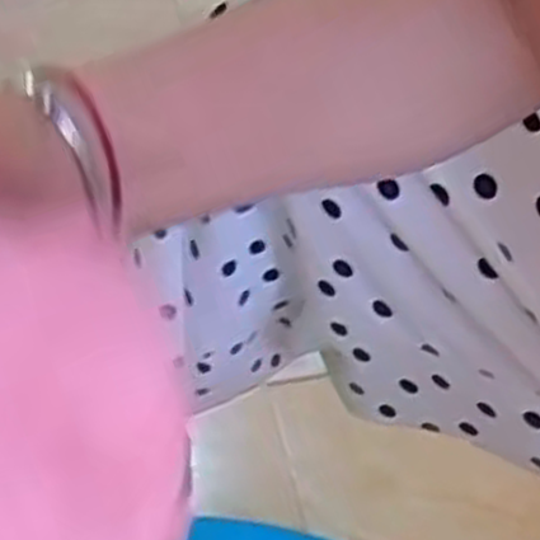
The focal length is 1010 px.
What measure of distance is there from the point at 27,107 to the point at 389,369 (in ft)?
1.10

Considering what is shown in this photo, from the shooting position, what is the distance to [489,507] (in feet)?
2.84

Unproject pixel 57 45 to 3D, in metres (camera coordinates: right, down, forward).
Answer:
(-0.318, -0.338, 1.503)

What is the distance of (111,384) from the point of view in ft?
0.65

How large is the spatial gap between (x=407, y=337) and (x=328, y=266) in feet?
0.19

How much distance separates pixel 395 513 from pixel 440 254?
1.378 ft

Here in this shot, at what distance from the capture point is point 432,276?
0.52 meters

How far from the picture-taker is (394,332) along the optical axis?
22.09 inches

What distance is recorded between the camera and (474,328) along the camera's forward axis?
1.738ft

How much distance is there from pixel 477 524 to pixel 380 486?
0.08 m

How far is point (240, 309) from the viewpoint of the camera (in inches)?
25.14

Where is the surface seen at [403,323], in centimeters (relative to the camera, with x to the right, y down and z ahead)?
(7.0, 2.9, 55.4)

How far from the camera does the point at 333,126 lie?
35.0 centimetres

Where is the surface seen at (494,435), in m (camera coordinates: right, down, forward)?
(0.122, 0.091, 0.574)

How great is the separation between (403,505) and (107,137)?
643 millimetres

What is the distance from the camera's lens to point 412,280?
53.4cm

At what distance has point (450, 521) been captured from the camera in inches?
33.99

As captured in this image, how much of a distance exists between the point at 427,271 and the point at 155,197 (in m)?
0.23
